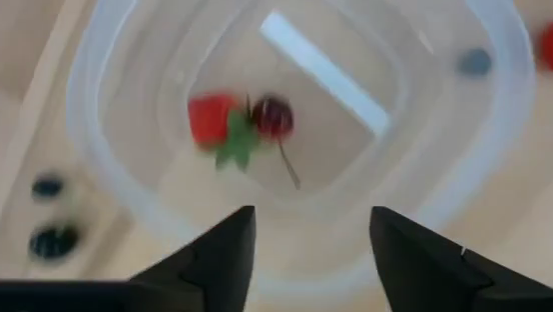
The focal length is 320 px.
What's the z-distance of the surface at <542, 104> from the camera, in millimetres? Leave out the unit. 175
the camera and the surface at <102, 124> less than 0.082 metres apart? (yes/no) No.
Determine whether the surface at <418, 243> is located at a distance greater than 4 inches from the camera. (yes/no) No.
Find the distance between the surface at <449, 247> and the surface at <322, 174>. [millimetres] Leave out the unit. 116
